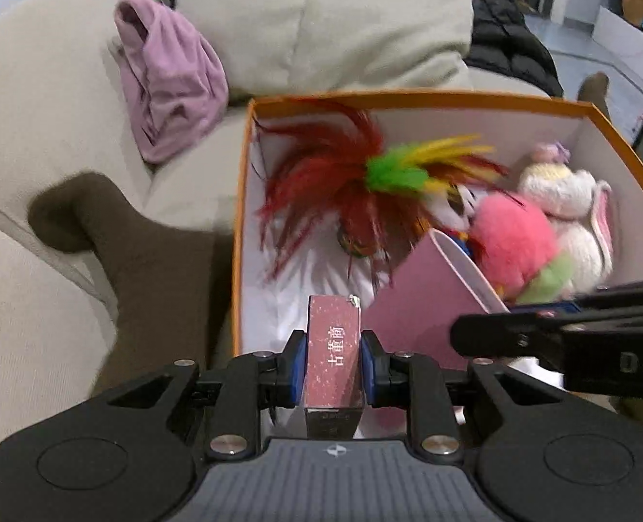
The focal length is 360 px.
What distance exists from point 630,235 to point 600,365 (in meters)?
0.230

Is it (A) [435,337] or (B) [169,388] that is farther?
(A) [435,337]

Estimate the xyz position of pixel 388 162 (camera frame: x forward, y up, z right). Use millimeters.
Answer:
(222, 63, 42)

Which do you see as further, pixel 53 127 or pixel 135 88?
pixel 135 88

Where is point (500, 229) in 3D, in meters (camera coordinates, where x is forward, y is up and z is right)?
(0.220, 0.021, 0.119)

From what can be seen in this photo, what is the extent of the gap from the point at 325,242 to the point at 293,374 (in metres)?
0.195

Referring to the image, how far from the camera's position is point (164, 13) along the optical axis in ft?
1.059

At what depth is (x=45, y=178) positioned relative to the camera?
0.814 ft

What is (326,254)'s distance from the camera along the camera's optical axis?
28.7 centimetres

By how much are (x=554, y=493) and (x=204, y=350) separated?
0.797 ft

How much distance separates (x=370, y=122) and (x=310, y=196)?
71 mm

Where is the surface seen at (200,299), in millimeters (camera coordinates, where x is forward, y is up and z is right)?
(259, -29, -91)

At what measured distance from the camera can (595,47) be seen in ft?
5.274

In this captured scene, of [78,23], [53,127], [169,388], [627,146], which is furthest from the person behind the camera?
[78,23]

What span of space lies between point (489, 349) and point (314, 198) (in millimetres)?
145

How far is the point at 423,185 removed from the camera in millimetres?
198

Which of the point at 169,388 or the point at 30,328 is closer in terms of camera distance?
the point at 169,388

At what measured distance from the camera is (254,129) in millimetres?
219

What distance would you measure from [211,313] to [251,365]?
0.178m

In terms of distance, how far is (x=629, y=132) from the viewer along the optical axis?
1.086 metres

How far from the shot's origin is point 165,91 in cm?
34.6

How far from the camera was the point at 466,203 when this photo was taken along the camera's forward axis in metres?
0.242

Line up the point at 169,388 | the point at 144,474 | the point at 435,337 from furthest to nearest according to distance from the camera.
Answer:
1. the point at 435,337
2. the point at 169,388
3. the point at 144,474
